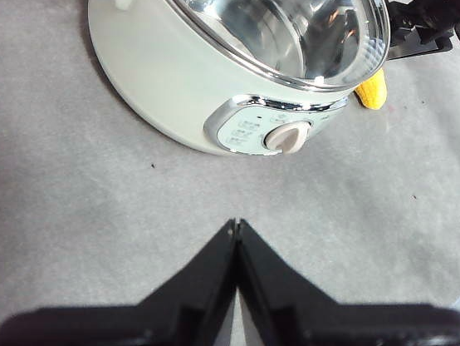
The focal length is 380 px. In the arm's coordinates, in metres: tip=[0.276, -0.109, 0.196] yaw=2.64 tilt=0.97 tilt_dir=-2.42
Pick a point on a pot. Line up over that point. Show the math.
Pot: pixel (238, 53)
Spot straight below the gripper: (122, 309)
Gap right in the picture ≈ 0.024 m
Gap up in the picture ≈ 0.137 m
Picture right, in the arm's axes = (cos(yaw), sin(yaw)) = (cos(2.64), sin(2.64)) = (-0.877, 0.481)
Picture up, in the arm's axes = (-sin(yaw), cos(yaw)) = (-0.481, -0.877)
Move = gap right × picture right + gap up × picture up = 0.024 × (-0.877, 0.481) + 0.137 × (-0.481, -0.877) = (-0.087, -0.109) m
New position = tip + move = (0.276, -0.109) + (-0.087, -0.109) = (0.189, -0.218) m
Distance to move = √((-0.087)² + (-0.109)²) = 0.139 m
Lined up already (within 0.02 m)? 0.139 ≥ 0.02, so no
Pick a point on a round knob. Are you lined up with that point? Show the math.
Round knob: pixel (288, 138)
Spot straight below the gripper: (122, 309)
Gap right in the picture ≈ 0.095 m
Gap up in the picture ≈ 0.122 m
Picture right, in the arm's axes = (cos(yaw), sin(yaw)) = (cos(2.64), sin(2.64)) = (-0.877, 0.481)
Picture up, in the arm's axes = (-sin(yaw), cos(yaw)) = (-0.481, -0.877)
Move = gap right × picture right + gap up × picture up = 0.095 × (-0.877, 0.481) + 0.122 × (-0.481, -0.877) = (-0.142, -0.061) m
New position = tip + move = (0.276, -0.109) + (-0.142, -0.061) = (0.134, -0.170) m
Distance to move = √((-0.142)² + (-0.061)²) = 0.155 m
Lined up (within 0.02 m)? 0.155 ≥ 0.02, so no
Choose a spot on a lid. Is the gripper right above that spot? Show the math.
Lid: pixel (302, 20)
Spot straight below the gripper: (122, 309)
Gap right in the picture ≈ 0.132 m
Gap up in the picture ≈ 0.287 m
Picture right, in the arm's axes = (cos(yaw), sin(yaw)) = (cos(2.64), sin(2.64)) = (-0.877, 0.481)
Picture up, in the arm's axes = (-sin(yaw), cos(yaw)) = (-0.481, -0.877)
Move = gap right × picture right + gap up × picture up = 0.132 × (-0.877, 0.481) + 0.287 × (-0.481, -0.877) = (-0.254, -0.188) m
New position = tip + move = (0.276, -0.109) + (-0.254, -0.188) = (0.022, -0.297) m
Distance to move = √((-0.254)² + (-0.188)²) = 0.316 m
Lined up (within 0.02 m)? 0.316 ≥ 0.02, so no
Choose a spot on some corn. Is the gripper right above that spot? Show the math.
Corn: pixel (371, 91)
Spot straight below the gripper: (122, 309)
Gap right in the picture ≈ 0.284 m
Gap up in the picture ≈ 0.288 m
Picture right, in the arm's axes = (cos(yaw), sin(yaw)) = (cos(2.64), sin(2.64)) = (-0.877, 0.481)
Picture up, in the arm's axes = (-sin(yaw), cos(yaw)) = (-0.481, -0.877)
Move = gap right × picture right + gap up × picture up = 0.284 × (-0.877, 0.481) + 0.288 × (-0.481, -0.877) = (-0.388, -0.116) m
New position = tip + move = (0.276, -0.109) + (-0.388, -0.116) = (-0.112, -0.225) m
Distance to move = √((-0.388)² + (-0.116)²) = 0.405 m
Lined up (within 0.02 m)? 0.405 ≥ 0.02, so no
